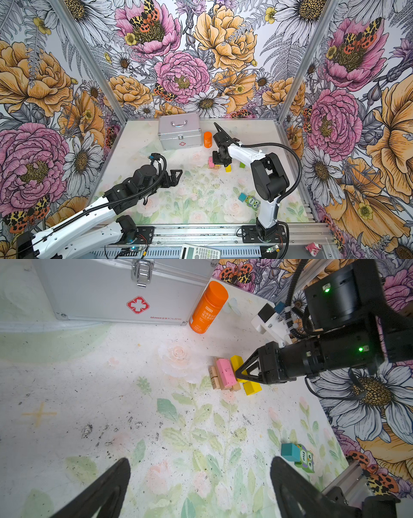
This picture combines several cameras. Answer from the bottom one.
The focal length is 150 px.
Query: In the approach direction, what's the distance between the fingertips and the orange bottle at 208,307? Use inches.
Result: Still 12.0 in.
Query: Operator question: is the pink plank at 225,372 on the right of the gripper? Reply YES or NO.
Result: YES.
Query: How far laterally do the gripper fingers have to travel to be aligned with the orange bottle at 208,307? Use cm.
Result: Roughly 2.1 cm right for the orange bottle at 208,307.
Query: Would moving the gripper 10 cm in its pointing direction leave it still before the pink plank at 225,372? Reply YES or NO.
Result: YES.
